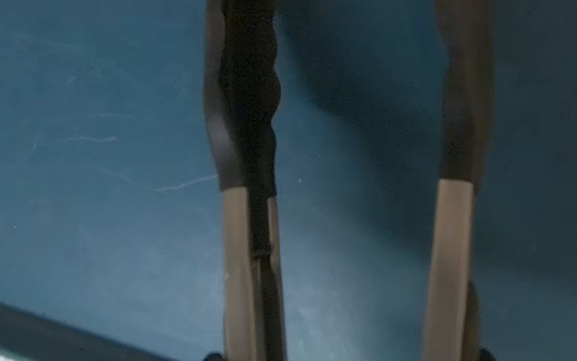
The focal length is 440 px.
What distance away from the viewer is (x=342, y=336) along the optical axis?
0.150m

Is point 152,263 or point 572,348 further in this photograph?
point 152,263

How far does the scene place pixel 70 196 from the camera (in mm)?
170

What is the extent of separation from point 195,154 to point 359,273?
0.067 m

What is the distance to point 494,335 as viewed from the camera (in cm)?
13.7

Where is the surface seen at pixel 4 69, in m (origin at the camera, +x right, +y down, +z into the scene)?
(-0.103, -0.039, 0.171)

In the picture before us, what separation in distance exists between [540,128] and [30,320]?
18.8cm

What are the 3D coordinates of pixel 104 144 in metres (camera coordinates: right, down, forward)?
(-0.064, -0.013, 0.164)

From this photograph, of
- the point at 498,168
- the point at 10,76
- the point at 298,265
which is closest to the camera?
the point at 498,168

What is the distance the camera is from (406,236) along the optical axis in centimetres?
14.1

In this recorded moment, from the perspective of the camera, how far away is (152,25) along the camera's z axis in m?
0.155

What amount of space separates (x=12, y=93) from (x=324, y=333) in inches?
5.43

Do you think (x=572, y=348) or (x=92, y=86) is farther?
(x=92, y=86)

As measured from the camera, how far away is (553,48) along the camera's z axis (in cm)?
12.3

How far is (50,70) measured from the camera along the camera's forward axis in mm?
167

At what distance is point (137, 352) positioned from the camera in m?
0.170

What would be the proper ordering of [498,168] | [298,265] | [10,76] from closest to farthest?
[498,168], [298,265], [10,76]

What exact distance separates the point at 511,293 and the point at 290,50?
0.101 meters

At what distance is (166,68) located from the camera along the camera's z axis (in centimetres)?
15.6

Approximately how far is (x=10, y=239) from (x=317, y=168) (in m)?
0.118

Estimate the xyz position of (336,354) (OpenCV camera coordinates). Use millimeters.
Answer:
(17, 53, 151)

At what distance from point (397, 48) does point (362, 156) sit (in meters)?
0.035

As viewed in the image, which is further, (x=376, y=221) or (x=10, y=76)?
(x=10, y=76)
